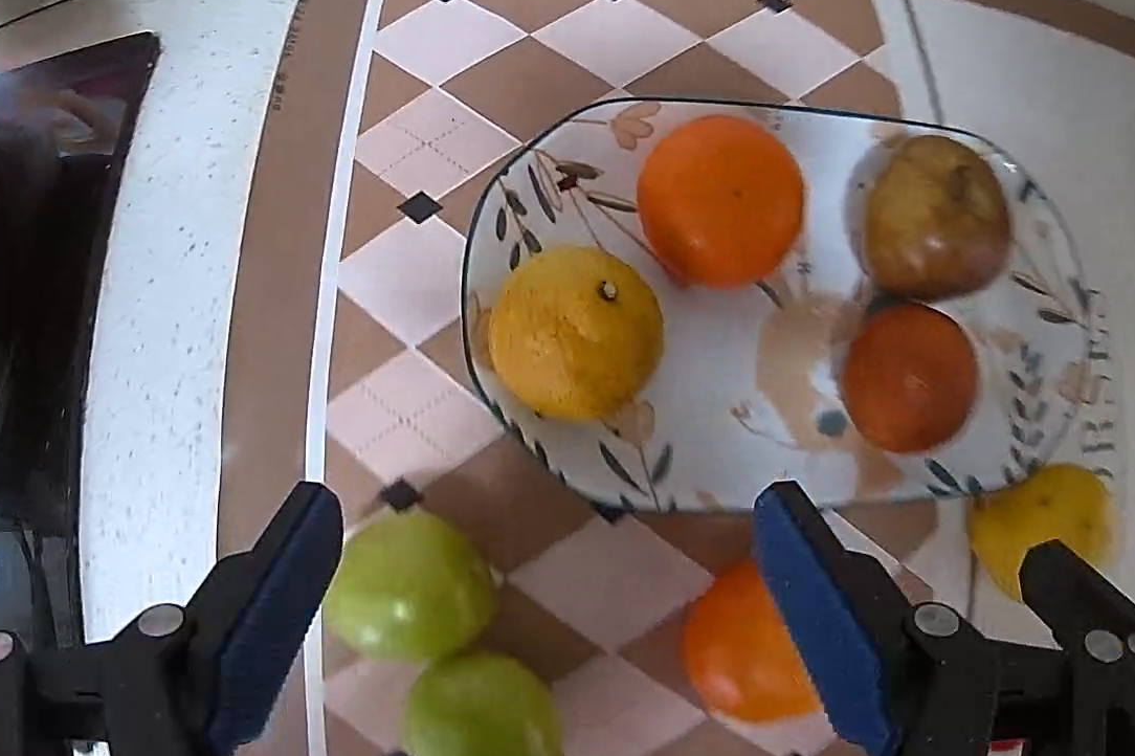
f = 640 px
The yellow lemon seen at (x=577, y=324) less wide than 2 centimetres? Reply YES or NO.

NO

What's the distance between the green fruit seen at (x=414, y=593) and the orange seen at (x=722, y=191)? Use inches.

6.6 inches or so.

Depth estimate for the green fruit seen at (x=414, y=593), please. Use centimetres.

Close to 19.2 centimetres.

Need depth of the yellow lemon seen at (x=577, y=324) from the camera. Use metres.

Its depth is about 0.190 metres.

